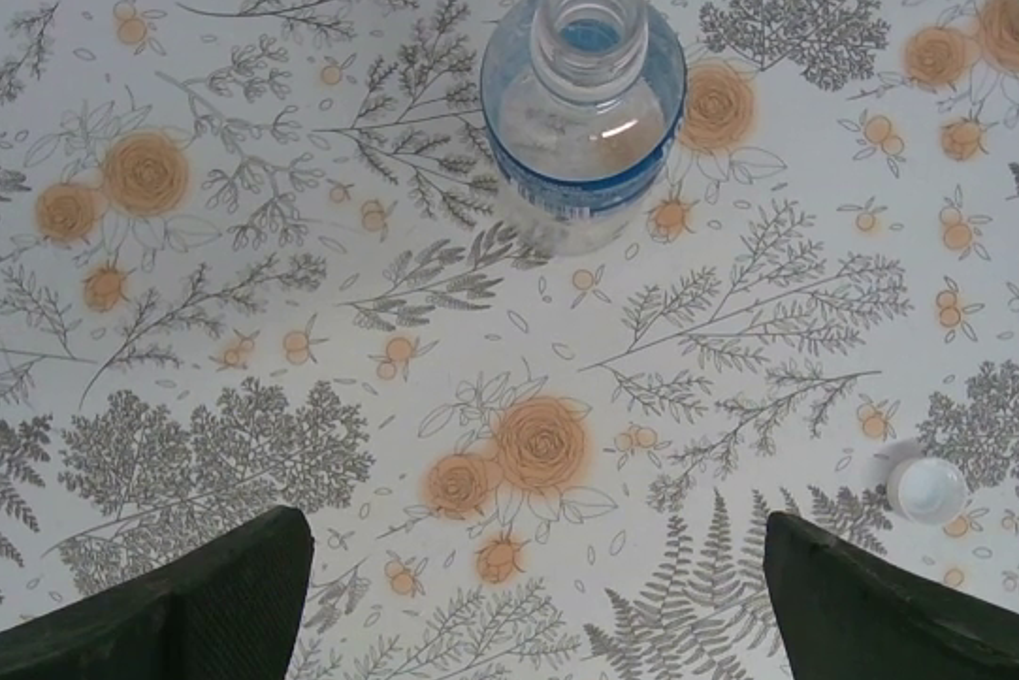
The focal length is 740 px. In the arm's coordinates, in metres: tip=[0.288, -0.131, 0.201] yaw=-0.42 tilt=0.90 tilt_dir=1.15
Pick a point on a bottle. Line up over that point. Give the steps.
Bottle: at (582, 66)
Spot straight below the gripper: (534, 485)
Error right in the picture ≈ 0.012 m
Error up in the picture ≈ 0.116 m
Picture right, in the arm's axes = (cos(yaw), sin(yaw)) = (cos(-0.42), sin(-0.42)) = (0.913, -0.408)
Picture up, in the arm's axes = (-sin(yaw), cos(yaw)) = (0.408, 0.913)
Move = error right × picture right + error up × picture up = 0.012 × (0.913, -0.408) + 0.116 × (0.408, 0.913) = (0.058, 0.101) m
Target = tip + move = (0.288, -0.131) + (0.058, 0.101) = (0.346, -0.030) m
Length of the move = √(0.058² + 0.101²) = 0.116 m
Lined up before the move (within 0.02 m)? 0.116 ≥ 0.02, so no
